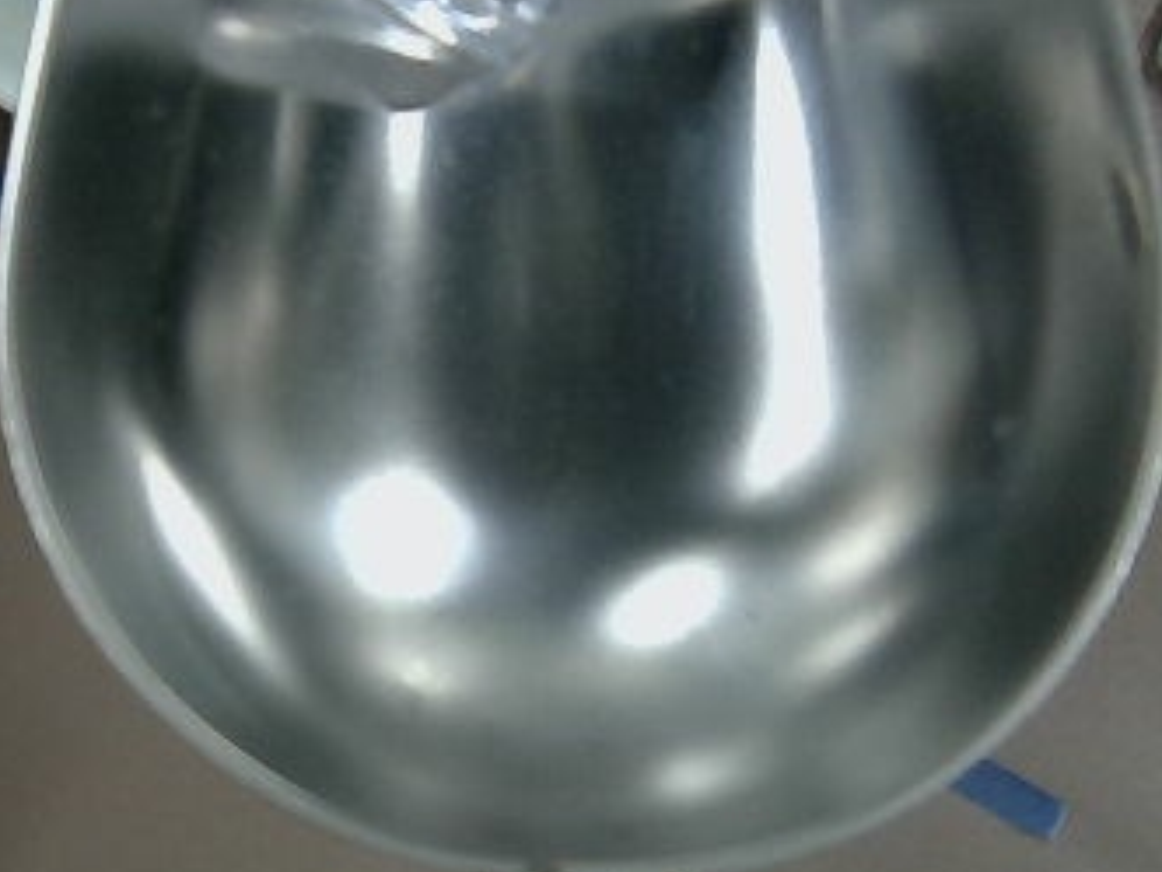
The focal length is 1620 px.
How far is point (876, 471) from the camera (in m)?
0.139
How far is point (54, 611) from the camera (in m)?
0.319
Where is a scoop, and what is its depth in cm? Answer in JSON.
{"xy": [596, 464], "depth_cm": 13.9}
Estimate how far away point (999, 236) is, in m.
0.144
